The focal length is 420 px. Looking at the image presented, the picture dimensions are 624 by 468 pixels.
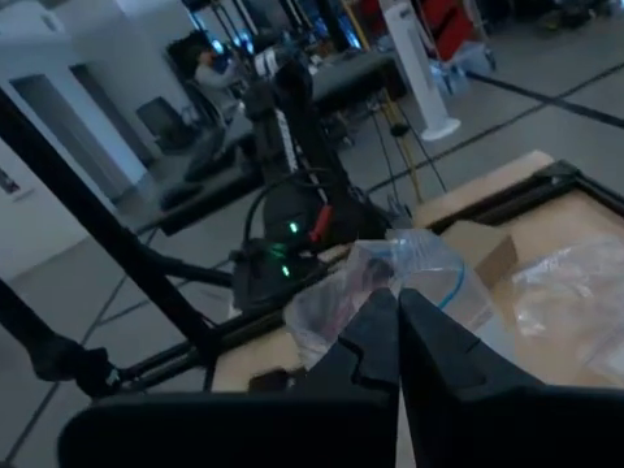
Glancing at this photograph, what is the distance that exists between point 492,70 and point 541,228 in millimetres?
3800

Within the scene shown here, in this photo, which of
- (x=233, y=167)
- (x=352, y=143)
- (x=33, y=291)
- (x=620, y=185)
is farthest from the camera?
(x=33, y=291)

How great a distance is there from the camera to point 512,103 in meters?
3.03

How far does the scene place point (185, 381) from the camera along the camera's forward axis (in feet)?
2.63

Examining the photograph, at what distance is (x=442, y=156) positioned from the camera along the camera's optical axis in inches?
113.18

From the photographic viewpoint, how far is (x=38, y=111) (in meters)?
4.71

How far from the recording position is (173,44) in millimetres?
4810

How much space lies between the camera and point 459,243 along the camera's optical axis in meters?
0.64

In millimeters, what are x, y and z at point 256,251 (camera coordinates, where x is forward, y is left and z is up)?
(459, 57, -19)

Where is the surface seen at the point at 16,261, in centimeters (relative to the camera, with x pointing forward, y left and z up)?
(479.9, 314.3, -30.0)

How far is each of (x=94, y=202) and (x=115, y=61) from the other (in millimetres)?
4933

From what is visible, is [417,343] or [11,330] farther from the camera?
[11,330]

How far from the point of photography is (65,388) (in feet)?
8.40

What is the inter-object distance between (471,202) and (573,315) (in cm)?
34.9

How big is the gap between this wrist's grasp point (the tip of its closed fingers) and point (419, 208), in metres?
0.80

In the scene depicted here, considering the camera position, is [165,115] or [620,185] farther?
[165,115]

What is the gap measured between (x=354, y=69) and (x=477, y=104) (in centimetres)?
275.5

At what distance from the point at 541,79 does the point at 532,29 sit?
1622 millimetres

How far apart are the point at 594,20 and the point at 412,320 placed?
4775mm

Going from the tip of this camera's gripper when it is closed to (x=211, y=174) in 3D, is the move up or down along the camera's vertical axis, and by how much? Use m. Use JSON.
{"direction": "up", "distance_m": 0.177}

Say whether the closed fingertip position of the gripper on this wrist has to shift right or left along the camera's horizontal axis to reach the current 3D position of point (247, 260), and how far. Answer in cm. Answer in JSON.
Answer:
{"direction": "left", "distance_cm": 8.8}

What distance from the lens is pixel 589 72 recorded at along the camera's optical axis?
281.7 cm

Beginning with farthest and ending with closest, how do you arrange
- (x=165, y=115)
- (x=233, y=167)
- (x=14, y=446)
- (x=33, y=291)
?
(x=165, y=115), (x=33, y=291), (x=14, y=446), (x=233, y=167)

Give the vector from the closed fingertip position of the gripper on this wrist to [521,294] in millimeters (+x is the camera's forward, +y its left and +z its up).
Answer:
(453, -270, -65)

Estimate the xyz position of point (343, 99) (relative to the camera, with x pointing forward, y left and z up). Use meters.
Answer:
(0.975, -0.075, 0.311)

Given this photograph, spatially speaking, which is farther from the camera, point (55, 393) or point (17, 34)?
point (17, 34)

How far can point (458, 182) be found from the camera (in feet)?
8.23
